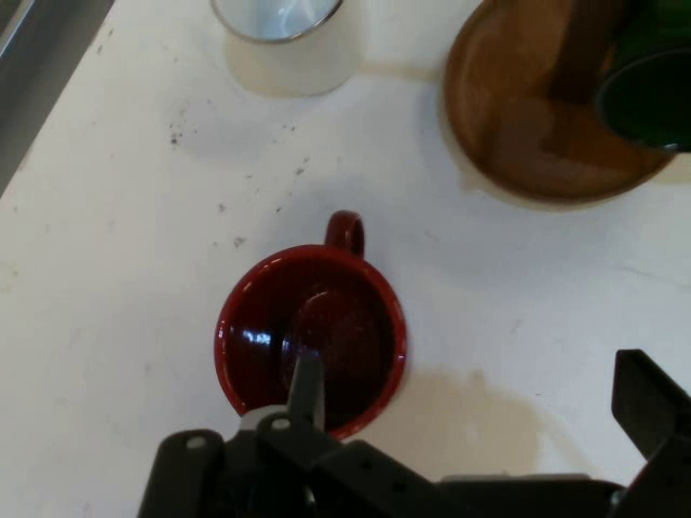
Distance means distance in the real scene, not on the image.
1. Quick check: how far is the spot at pixel 54,487 from the spot at pixel 92,22?
approx. 341 mm
2. Measured from the camera, is the spot at pixel 54,487 farther than the spot at pixel 92,22?
no
3. How far does the spot at pixel 37,91 lie from the point of view of this shot?
approx. 503 mm
4. What's the length of the vector from the spot at pixel 347,119 to the spot at pixel 474,231?
approx. 117 mm
5. Need the closer of the spot at pixel 474,231 and the spot at pixel 42,230 to the camera.
the spot at pixel 474,231
6. Give the 3D distance separating the spot at pixel 523,186 and the spot at pixel 37,91.
approx. 369 mm
7. Depth to the spot at pixel 347,119, please.
approx. 445 mm
8. Looking at this photo, what's the depth of the spot at pixel 523,186?
approx. 397 mm
